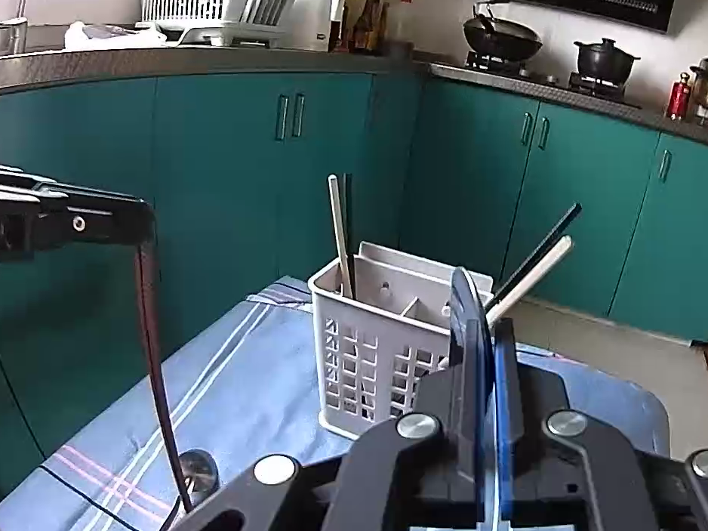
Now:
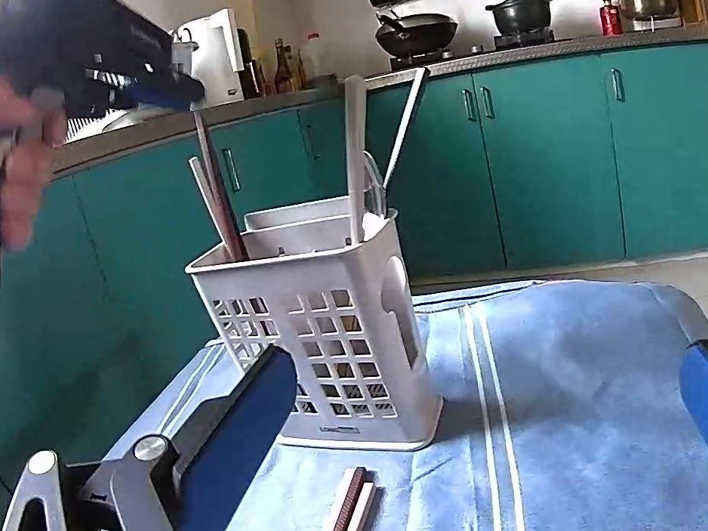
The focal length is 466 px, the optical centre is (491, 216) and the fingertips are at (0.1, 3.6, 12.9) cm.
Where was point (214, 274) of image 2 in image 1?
[336, 302]
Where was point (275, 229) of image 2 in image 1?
[385, 266]
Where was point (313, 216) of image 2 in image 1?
[421, 270]
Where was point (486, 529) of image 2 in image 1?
out of view
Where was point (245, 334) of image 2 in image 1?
[347, 353]
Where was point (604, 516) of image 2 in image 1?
out of view
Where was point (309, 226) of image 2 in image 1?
[416, 278]
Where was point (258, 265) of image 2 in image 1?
[381, 317]
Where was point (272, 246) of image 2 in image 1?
[378, 278]
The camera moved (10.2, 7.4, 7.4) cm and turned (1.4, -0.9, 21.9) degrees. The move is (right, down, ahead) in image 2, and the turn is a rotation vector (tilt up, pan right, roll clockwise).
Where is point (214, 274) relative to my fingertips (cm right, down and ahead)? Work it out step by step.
In image 1: (336, 302)
Lens distortion: too large to triangulate
Depth ~ 25.9 cm
Right of the camera ~ -17.7 cm
Down from the camera ~ 3.7 cm
Offset = (right, down, depth) - fingertips = (-17.7, 3.7, 25.9) - (0.1, 3.6, 12.9) = (-17.8, 0.1, 13.0) cm
Between the fingers? no
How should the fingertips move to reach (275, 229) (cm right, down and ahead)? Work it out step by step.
In image 1: (385, 266)
Lens distortion: too large to triangulate
Depth ~ 32.4 cm
Right of the camera ~ -16.2 cm
Down from the camera ~ 1.0 cm
Offset = (right, down, depth) - fingertips = (-16.2, 1.0, 32.4) - (0.1, 3.6, 12.9) = (-16.3, -2.6, 19.5) cm
Between the fingers? no
